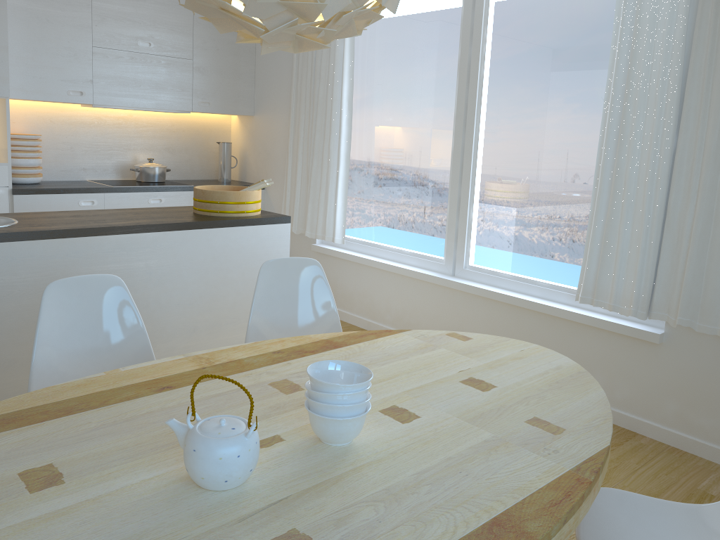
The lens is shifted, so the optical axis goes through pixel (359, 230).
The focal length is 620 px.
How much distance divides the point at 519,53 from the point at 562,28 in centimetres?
29

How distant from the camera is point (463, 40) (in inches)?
153

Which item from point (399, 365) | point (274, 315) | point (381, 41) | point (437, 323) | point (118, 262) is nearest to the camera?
point (399, 365)

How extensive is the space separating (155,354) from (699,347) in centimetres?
261

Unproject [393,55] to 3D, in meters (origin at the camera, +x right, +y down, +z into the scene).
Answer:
(0.24, -1.23, 4.38)

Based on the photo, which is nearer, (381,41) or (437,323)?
(437,323)

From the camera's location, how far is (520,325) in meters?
3.64

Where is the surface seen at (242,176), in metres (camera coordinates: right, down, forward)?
(-1.09, -0.51, 5.77)

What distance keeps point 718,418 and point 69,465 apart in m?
2.80

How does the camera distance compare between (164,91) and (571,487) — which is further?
(164,91)

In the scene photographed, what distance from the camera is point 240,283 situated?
334 cm

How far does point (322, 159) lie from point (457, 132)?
1.19 metres

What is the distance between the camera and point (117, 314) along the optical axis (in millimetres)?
2162

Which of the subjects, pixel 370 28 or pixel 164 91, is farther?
pixel 164 91

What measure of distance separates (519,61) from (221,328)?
7.45ft

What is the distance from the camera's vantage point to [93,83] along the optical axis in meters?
4.60

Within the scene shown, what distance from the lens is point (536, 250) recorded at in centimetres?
363

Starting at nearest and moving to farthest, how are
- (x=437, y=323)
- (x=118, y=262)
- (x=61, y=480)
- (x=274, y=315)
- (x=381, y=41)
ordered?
(x=61, y=480) < (x=274, y=315) < (x=118, y=262) < (x=437, y=323) < (x=381, y=41)

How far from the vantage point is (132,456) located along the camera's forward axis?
130cm

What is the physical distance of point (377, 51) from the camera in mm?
4496

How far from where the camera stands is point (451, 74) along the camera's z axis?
158 inches

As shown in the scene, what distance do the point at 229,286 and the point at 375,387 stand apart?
1.74 m

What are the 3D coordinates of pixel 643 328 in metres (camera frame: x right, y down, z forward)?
(1.40, 0.48, 3.08)
